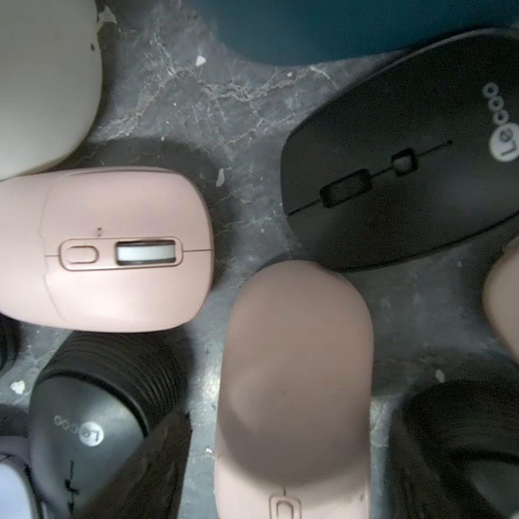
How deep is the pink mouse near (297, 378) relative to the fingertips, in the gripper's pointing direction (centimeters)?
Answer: 0.5 cm
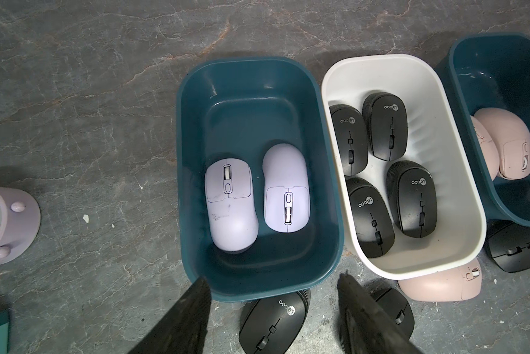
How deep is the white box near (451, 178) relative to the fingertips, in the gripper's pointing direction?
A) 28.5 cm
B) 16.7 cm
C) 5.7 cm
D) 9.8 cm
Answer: B
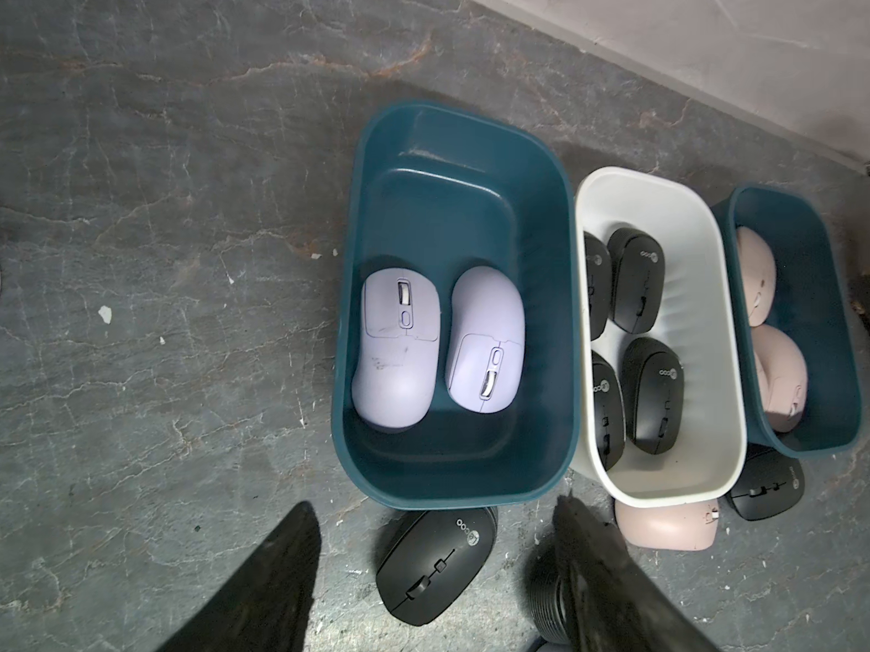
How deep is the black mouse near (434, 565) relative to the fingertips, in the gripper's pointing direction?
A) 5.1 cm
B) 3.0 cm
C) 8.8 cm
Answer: C
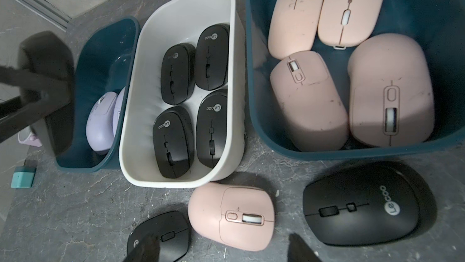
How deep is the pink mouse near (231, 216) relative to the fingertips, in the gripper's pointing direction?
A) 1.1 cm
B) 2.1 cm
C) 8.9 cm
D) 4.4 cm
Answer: C
